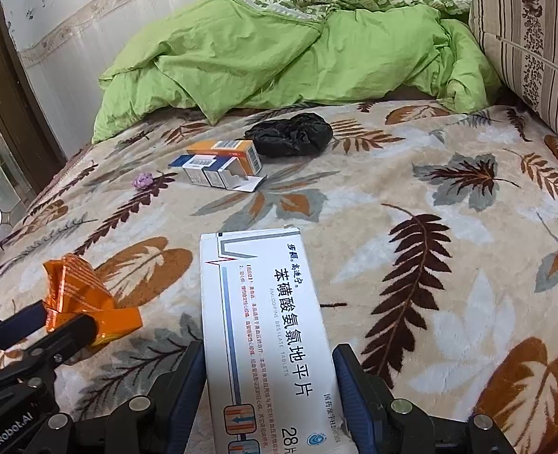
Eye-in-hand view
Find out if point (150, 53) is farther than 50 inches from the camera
No
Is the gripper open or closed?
Partly open, around a box
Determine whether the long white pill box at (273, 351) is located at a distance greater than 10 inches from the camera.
No
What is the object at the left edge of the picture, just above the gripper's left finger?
It is a crumpled, shiny orange wrapper.
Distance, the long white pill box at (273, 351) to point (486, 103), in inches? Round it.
27 inches
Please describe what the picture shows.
The picture shows a black gripper at a white medicine box on a leaf-patterned bedspread, with small boxes, an orange wrapper, a crumpled black bag and green bedding also in view.
